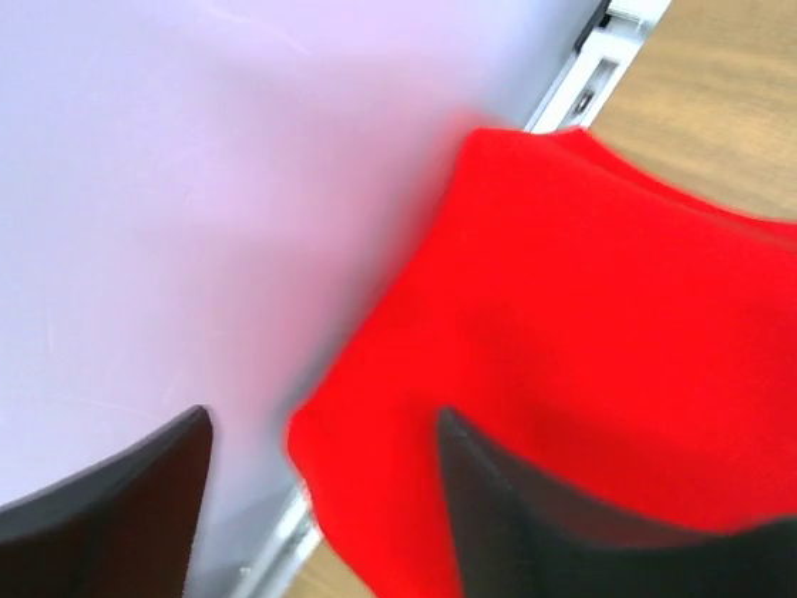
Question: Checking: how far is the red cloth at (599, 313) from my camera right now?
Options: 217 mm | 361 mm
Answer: 217 mm

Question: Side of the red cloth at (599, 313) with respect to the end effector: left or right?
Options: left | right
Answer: right

